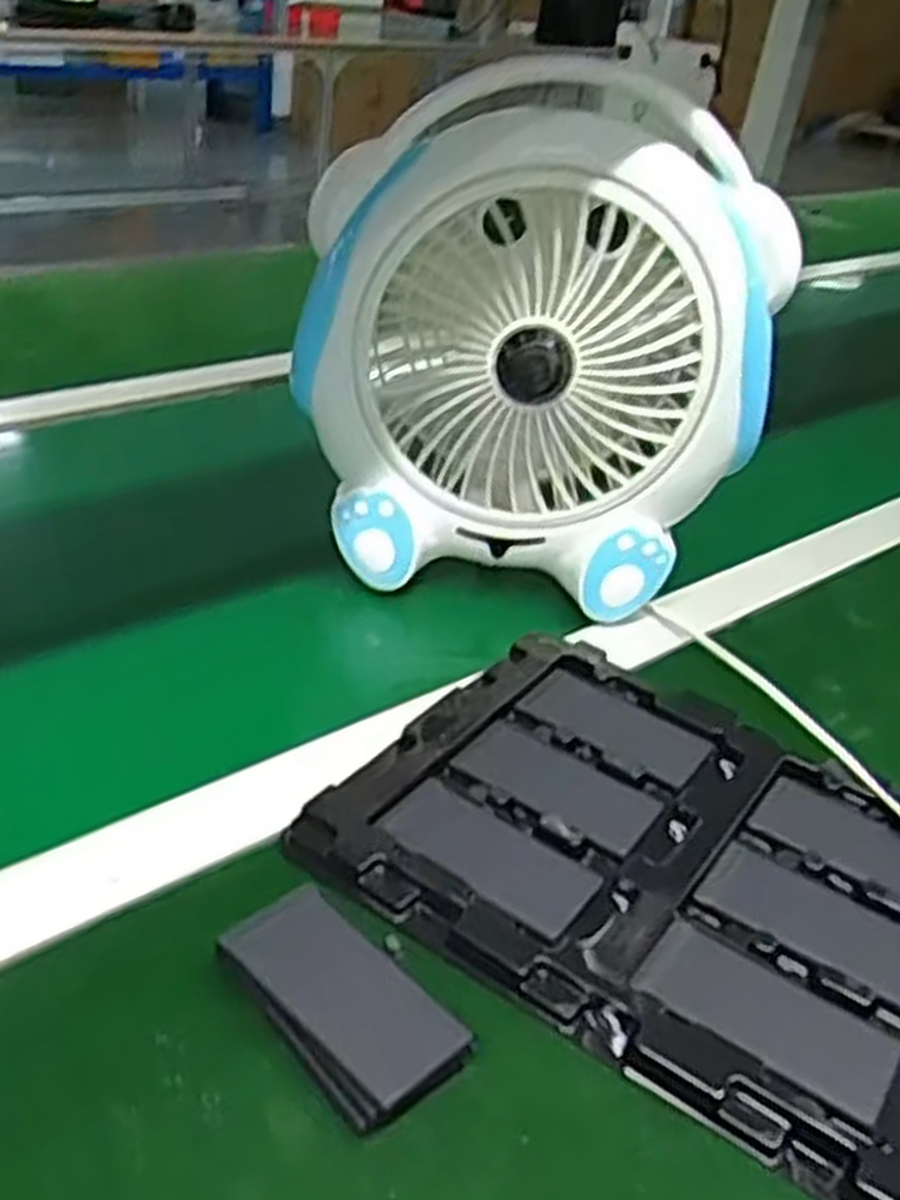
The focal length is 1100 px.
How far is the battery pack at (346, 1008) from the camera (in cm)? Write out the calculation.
Edges: (274, 901), (425, 1095)
Actual size: about 8.7 cm
Size in the image = sqrt((425 - 274)^2 + (1095 - 901)^2) = 246 px
Distance = focal length * actual size / size in the image = 1100 * 8.7 / 246 = 38.9 cm
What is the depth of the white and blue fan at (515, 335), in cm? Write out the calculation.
Edges: (599, 56), (599, 624)
Actual size: about 30.8 cm
Size in the image = 624 - 56 = 568 px
Distance = focal length * actual size / size in the image = 1100 * 30.8 / 568 = 59.6 cm
